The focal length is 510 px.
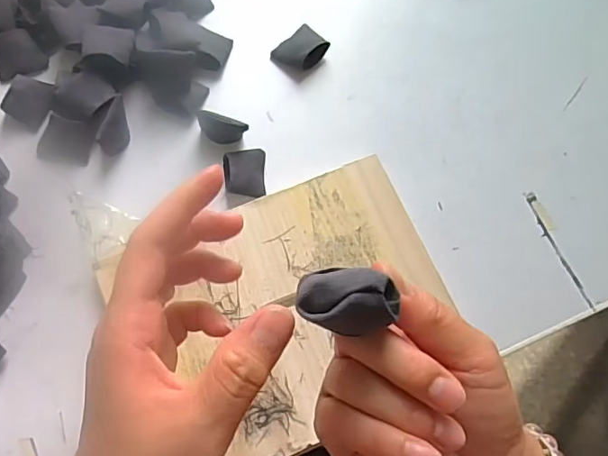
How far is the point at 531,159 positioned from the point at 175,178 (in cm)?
31.7

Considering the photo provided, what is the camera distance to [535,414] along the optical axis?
3.901ft

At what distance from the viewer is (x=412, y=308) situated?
0.20 meters

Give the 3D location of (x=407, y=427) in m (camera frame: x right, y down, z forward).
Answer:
(0.038, 0.076, 0.198)

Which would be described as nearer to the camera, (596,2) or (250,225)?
(250,225)

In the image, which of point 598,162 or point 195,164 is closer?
point 195,164

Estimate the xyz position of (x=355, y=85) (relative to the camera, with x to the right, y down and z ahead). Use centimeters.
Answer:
(4.5, -13.1, 47.6)

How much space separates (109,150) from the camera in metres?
0.41

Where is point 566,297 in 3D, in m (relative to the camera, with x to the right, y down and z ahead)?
(0.213, 0.058, 0.447)

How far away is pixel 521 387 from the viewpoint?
1.20 metres

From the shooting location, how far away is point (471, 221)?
0.46 meters

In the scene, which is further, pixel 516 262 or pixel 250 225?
pixel 516 262

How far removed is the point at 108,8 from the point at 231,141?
0.509 feet

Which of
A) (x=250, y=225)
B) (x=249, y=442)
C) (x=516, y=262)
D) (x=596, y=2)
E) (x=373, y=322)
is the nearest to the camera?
(x=373, y=322)

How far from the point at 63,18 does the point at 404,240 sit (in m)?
0.34

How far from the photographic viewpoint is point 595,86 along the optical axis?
1.661ft

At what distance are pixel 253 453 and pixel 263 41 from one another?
355 mm

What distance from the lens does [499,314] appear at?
435 mm

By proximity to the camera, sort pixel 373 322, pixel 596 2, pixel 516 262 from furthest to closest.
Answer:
1. pixel 596 2
2. pixel 516 262
3. pixel 373 322

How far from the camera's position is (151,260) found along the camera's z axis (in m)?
0.20

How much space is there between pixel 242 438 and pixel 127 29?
13.63 inches

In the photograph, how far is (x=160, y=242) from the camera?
204mm

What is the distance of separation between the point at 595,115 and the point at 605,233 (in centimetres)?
11.3
